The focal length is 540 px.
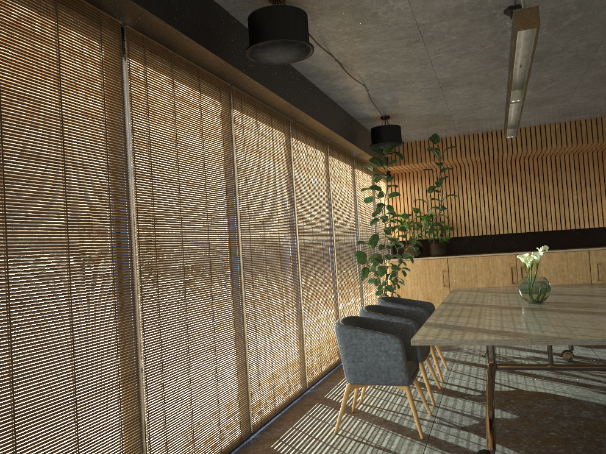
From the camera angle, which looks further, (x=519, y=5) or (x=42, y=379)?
(x=519, y=5)

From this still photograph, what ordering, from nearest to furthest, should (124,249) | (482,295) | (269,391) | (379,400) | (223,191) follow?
(124,249) → (223,191) → (269,391) → (379,400) → (482,295)

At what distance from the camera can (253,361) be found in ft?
15.7

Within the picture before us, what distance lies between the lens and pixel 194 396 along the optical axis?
3.83 m

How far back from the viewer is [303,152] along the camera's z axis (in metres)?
6.51

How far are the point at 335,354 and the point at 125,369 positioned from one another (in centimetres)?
429

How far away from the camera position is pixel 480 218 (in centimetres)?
1090

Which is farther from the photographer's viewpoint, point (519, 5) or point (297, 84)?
point (297, 84)

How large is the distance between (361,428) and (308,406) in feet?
2.87

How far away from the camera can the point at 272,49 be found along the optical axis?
391cm

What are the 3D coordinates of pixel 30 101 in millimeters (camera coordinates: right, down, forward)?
(-1341, -619, 2658)

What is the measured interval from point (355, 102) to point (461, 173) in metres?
4.85

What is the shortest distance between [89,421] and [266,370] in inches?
91.2

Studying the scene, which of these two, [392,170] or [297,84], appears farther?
[392,170]

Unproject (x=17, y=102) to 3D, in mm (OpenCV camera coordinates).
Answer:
(-1360, -592, 2569)

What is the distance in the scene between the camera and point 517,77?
4477 millimetres

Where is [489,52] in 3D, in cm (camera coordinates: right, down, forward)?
(193, -181, 560)

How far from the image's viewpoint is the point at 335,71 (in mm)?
5885

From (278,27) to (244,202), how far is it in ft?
5.26

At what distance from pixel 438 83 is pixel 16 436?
575 centimetres

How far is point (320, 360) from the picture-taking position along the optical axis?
256 inches

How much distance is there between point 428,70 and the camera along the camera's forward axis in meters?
6.09

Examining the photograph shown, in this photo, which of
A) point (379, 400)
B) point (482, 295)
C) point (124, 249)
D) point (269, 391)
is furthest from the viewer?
point (482, 295)
